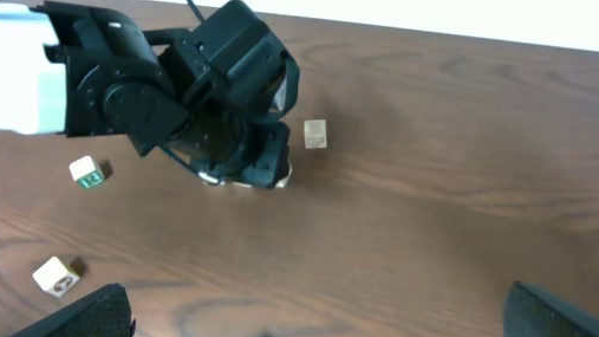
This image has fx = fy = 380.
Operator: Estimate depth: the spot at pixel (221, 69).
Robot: roughly 28.1 centimeters
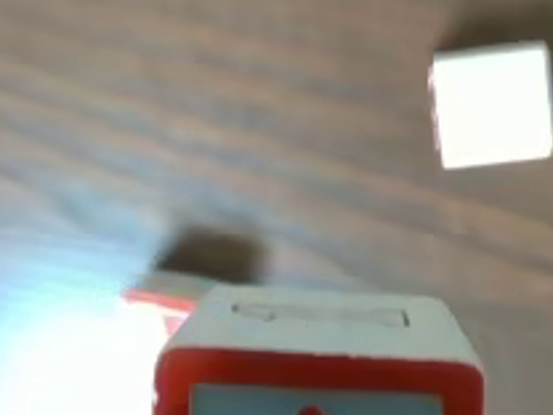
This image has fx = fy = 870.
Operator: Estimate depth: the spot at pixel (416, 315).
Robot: roughly 9.6 centimeters
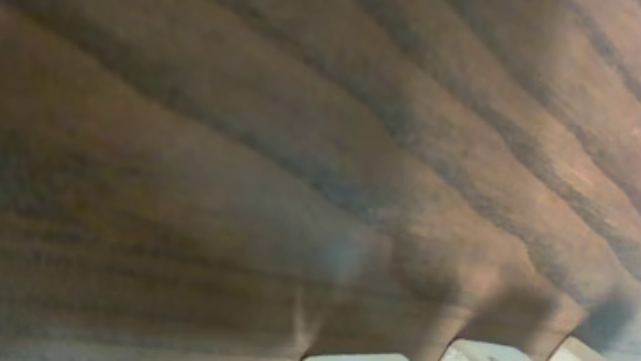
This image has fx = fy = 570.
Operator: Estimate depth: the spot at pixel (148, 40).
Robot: roughly 6.9 centimeters
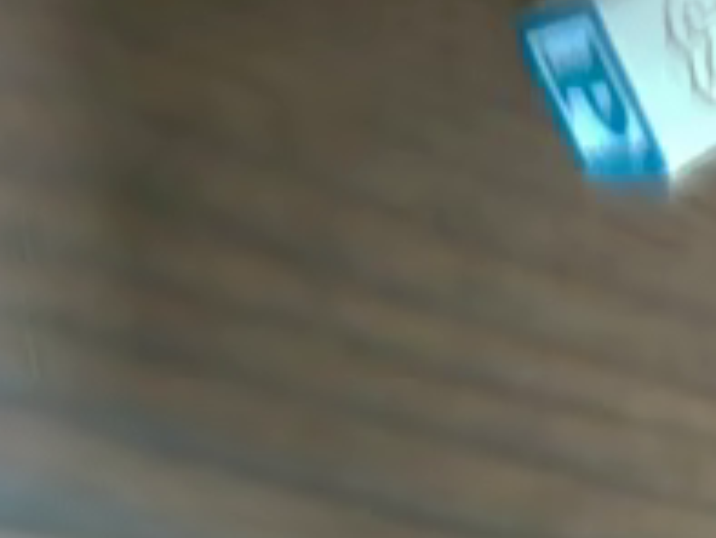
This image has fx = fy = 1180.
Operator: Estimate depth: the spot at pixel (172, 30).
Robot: roughly 18.1 centimeters
